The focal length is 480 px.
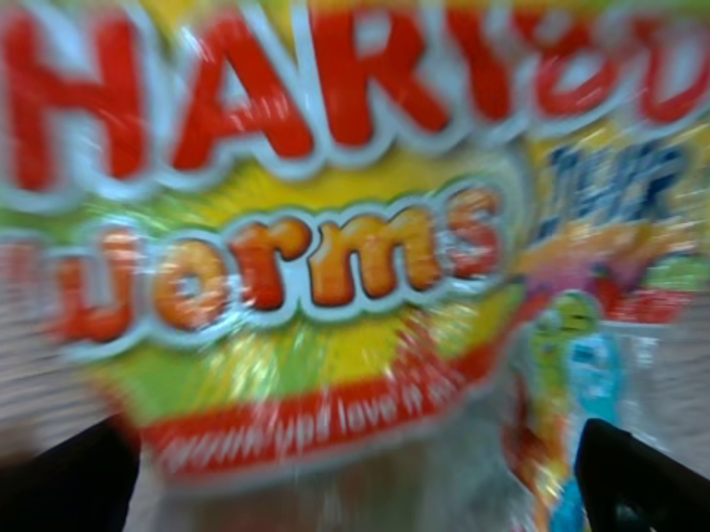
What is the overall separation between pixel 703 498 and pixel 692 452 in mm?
89

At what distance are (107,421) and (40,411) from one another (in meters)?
0.022

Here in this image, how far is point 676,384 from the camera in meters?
0.127

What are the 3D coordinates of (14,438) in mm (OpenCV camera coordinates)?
(-69, 35, 97)

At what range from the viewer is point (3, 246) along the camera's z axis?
0.089m

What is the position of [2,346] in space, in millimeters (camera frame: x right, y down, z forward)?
(-69, 16, 93)

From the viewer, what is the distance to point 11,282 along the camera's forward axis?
91mm

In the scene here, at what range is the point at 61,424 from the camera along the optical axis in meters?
0.098

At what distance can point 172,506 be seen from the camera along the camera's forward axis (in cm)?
10.4

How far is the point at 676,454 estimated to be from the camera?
0.133 m

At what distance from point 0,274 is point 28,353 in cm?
1.7

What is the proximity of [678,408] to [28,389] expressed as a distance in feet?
0.517

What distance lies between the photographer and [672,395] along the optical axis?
0.420 feet

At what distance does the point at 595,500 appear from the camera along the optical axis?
0.088m

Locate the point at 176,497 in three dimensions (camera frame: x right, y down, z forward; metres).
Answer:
(-0.039, 0.050, 0.104)

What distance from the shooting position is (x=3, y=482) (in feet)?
0.215
